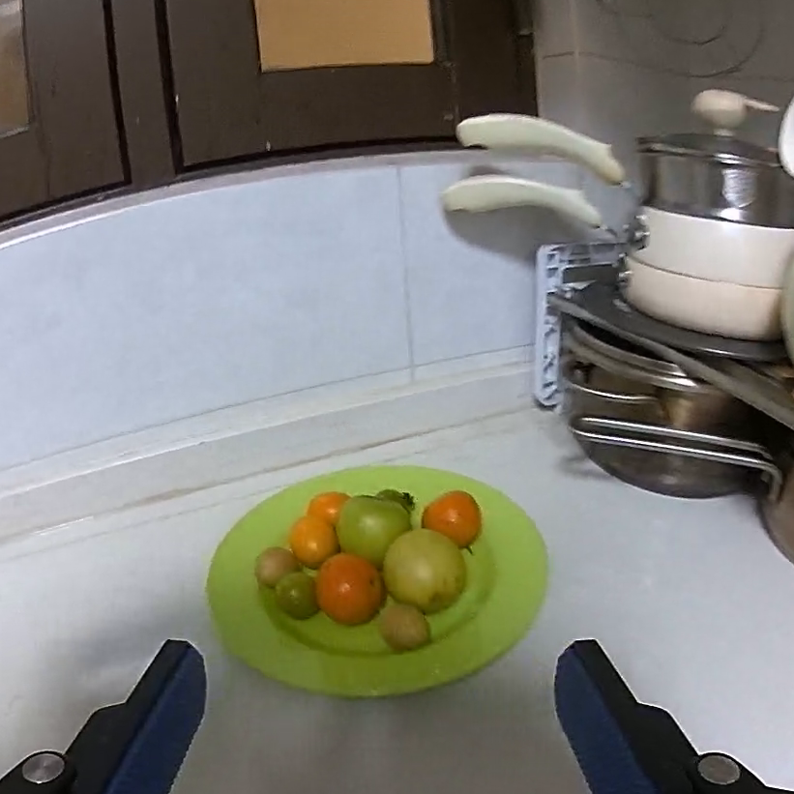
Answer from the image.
Estimate the width of the orange seen at (352, 594): is it above 1 inch? Yes or no? Answer: Yes
How far should the orange seen at (352, 594) move left/right, up/down and forward/back, in the camera's frame, to reach where the lime-green plate seen at (314, 655) is? Answer: 0.8 inches to the left / 1.3 inches down / 0.5 inches back
